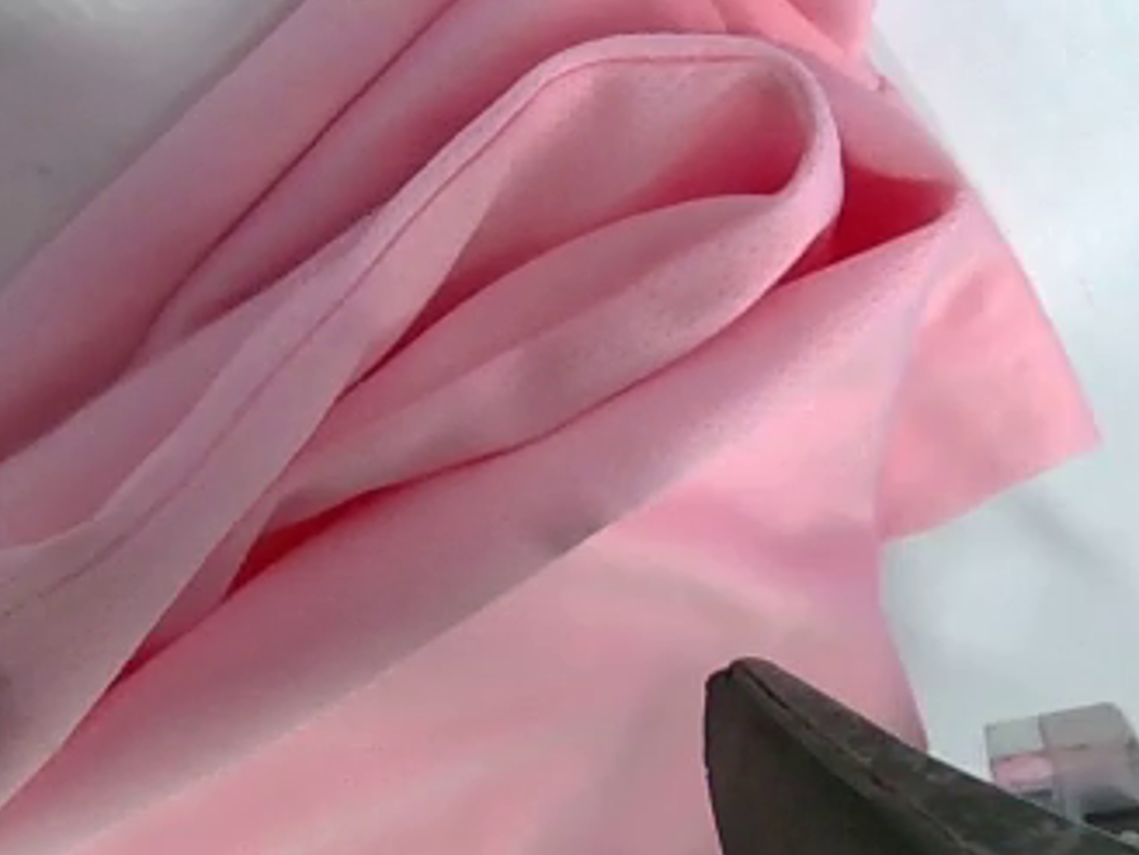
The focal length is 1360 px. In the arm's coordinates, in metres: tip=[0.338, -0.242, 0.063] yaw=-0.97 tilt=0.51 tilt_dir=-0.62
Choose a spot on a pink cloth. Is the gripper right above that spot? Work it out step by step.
Pink cloth: pixel (505, 373)
Going straight down, the gripper lands at: (320, 677)
Gap right in the image ≈ 0.029 m
Gap up in the image ≈ 0.025 m
Image right, in the arm's axes = (cos(yaw), sin(yaw)) = (cos(-0.97), sin(-0.97)) = (0.565, -0.825)
Image up, in the arm's axes = (-sin(yaw), cos(yaw)) = (0.825, 0.565)
Move = gap right × image right + gap up × image up = 0.029 × (0.565, -0.825) + 0.025 × (0.825, 0.565) = (0.037, -0.010) m
Goal = tip + move = (0.338, -0.242) + (0.037, -0.010) = (0.375, -0.252) m
Length of the move = √(0.037² + (-0.010)²) = 0.038 m
Lined up (within 0.02 m)? 0.038 ≥ 0.02, so no
